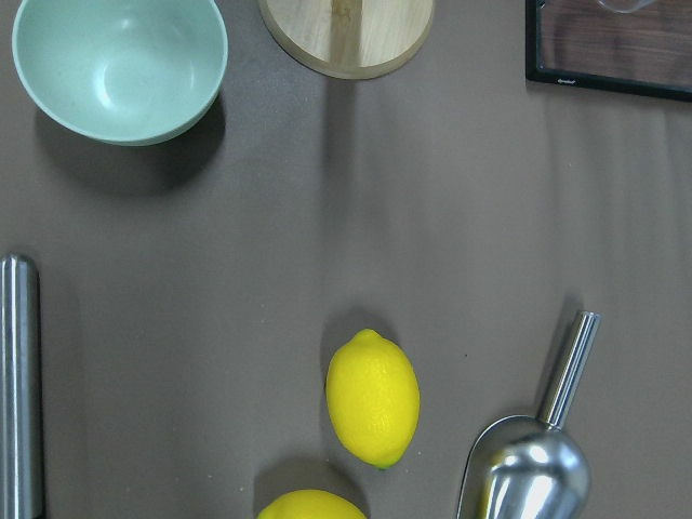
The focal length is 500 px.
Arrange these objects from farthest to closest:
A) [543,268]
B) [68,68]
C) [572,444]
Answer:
1. [543,268]
2. [572,444]
3. [68,68]

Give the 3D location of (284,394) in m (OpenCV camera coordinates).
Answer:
(-0.047, 0.102, 0.373)

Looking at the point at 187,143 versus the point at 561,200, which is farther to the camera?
the point at 561,200

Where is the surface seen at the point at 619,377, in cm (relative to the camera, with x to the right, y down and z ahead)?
(22.8, 10.1, 42.0)

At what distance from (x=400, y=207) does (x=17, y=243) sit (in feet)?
0.93

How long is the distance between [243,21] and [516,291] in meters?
0.31

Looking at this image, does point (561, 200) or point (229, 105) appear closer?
point (229, 105)

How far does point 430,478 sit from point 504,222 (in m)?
0.21

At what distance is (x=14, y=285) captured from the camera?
0.33m

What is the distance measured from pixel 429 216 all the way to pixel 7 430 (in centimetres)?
33.4

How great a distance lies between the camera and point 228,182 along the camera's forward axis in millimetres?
385

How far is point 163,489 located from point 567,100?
1.490 ft

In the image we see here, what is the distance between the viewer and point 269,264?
1.255 ft

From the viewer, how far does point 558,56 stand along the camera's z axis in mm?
442

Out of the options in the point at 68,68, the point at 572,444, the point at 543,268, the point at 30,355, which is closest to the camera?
the point at 30,355

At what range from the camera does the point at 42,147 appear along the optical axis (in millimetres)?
366

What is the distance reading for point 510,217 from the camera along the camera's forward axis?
0.42 m

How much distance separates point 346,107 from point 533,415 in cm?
29.2

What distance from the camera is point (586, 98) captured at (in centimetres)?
44.8

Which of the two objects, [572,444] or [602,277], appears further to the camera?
[602,277]

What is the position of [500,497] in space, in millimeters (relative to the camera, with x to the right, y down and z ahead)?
(112, 177, 367)

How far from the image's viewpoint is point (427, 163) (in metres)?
0.41

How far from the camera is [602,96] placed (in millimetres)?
451
